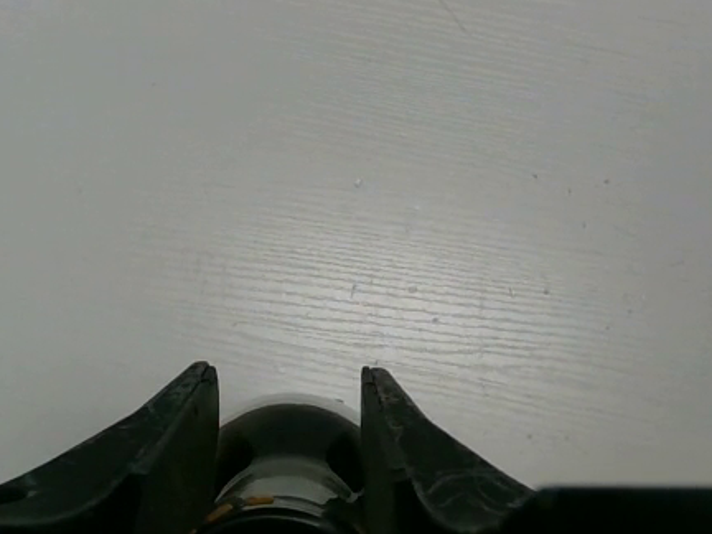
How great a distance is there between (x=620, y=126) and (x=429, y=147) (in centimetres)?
10.2

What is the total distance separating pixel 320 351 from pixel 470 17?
0.196 metres

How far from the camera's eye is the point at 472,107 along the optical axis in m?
0.350

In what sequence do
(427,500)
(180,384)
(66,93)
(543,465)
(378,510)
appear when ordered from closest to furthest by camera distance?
1. (427,500)
2. (378,510)
3. (180,384)
4. (543,465)
5. (66,93)

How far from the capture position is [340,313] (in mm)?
326

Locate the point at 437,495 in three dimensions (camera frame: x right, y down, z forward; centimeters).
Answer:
(0.9, 2.7, 7.5)

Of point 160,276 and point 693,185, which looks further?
point 693,185

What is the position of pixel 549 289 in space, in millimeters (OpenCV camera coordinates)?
(98, 12, 334)

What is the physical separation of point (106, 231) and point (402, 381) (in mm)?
170

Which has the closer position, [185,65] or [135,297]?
[135,297]

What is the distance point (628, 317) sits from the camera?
0.334m

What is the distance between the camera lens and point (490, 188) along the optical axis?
34.2cm

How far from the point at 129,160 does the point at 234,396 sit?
135mm

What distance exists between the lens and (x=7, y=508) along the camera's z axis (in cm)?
6.4

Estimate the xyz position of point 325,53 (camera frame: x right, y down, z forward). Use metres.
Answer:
(-0.017, -0.113, 0.351)

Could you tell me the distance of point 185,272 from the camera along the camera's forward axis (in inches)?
12.82

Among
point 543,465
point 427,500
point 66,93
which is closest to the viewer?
point 427,500

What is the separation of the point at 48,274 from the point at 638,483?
1.028ft

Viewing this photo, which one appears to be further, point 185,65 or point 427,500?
point 185,65

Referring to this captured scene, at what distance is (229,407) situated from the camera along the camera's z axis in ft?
1.033

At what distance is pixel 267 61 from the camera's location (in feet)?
1.143

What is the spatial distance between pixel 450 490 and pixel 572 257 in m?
0.281

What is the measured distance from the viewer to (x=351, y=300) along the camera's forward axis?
32.8cm
